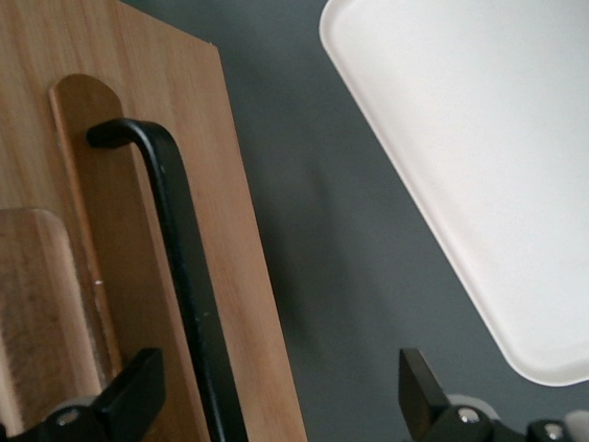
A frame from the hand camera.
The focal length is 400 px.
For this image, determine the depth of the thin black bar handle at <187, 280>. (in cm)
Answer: about 14.6cm
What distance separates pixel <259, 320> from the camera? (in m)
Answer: about 0.235m
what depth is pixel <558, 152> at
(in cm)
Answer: about 30.8cm
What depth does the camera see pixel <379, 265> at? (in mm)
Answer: about 385mm
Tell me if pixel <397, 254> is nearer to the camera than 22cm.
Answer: no
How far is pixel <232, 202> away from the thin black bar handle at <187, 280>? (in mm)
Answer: about 98mm
